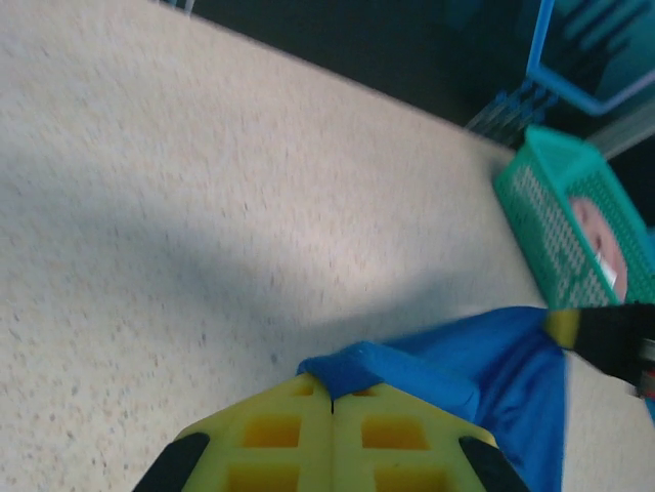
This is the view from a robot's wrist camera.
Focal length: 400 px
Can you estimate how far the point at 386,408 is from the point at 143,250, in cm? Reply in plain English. distance from the point at 143,250 to the point at 386,408 is roughly 31.0 centimeters
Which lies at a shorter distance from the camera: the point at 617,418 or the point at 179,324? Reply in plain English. In the comparison between the point at 617,418 and the point at 179,324, the closer to the camera is the point at 179,324.
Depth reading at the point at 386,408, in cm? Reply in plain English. From the lens, the point at 386,408 is about 7.2 centimeters away.
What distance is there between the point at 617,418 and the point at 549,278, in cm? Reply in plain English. Measured point to point, the point at 617,418 and the point at 549,278 are 22.2 centimeters apart.
